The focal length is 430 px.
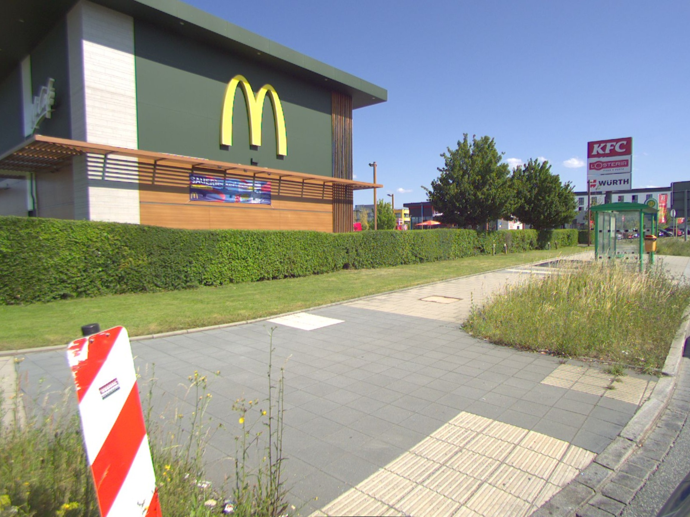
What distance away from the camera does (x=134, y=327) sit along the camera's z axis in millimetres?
6653

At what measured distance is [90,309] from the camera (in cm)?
819

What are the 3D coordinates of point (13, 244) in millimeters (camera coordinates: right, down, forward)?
(-6481, -258, 8727)

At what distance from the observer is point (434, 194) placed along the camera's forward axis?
2487 cm

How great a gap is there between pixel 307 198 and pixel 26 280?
13.9m

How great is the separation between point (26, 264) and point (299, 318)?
18.8 ft

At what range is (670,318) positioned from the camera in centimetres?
711

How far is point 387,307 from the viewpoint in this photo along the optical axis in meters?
8.55

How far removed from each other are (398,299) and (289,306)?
8.07 ft

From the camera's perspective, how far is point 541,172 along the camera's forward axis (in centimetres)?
3043

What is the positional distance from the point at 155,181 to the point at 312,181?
25.9 ft

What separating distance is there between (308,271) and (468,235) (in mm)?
11096

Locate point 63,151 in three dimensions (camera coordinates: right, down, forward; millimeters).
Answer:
(-9219, -3365, 14477)

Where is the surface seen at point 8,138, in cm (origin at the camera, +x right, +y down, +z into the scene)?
(-1633, -566, 2163)

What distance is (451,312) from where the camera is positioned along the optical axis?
8041mm

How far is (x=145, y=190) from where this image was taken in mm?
15875

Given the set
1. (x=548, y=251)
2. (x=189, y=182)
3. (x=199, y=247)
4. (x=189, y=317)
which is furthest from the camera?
(x=548, y=251)

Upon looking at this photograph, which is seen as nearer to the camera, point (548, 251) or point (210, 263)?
point (210, 263)

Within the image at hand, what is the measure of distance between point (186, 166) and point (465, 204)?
45.1 ft

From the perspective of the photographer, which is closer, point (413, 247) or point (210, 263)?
point (210, 263)

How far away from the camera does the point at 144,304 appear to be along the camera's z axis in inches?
340

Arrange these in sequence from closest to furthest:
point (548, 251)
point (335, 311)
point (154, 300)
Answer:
1. point (335, 311)
2. point (154, 300)
3. point (548, 251)

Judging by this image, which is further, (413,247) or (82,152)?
(413,247)
